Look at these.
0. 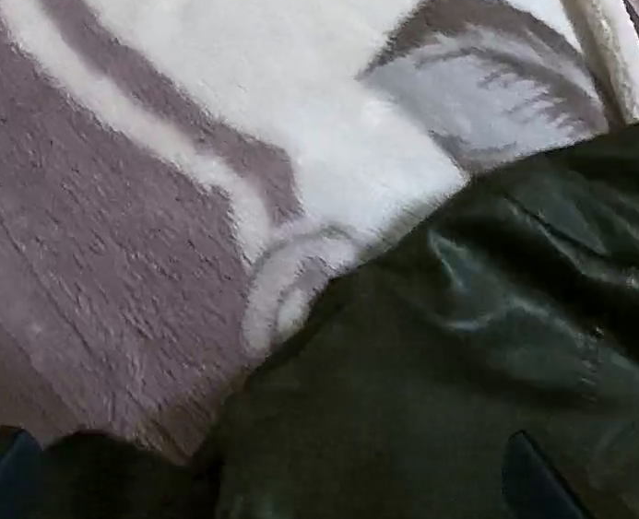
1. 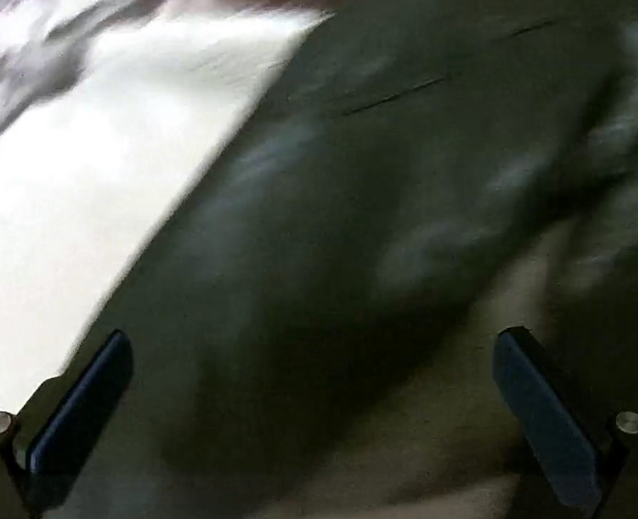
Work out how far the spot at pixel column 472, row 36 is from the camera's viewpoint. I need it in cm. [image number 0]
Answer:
24.8 centimeters.
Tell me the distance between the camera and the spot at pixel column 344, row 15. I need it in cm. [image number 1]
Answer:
19.1 centimeters.
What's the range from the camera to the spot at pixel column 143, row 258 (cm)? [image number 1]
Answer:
20.5 centimeters.
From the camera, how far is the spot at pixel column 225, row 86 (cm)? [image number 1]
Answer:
20.3 centimeters.
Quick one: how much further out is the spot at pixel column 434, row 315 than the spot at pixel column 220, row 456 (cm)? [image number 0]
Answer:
2.9 centimeters.
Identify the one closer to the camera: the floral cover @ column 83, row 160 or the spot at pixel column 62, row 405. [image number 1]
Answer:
The spot at pixel column 62, row 405.
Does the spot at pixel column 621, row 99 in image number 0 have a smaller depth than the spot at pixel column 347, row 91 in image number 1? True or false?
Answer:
False.
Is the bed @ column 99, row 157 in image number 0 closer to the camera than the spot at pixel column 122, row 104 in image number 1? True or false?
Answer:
True.
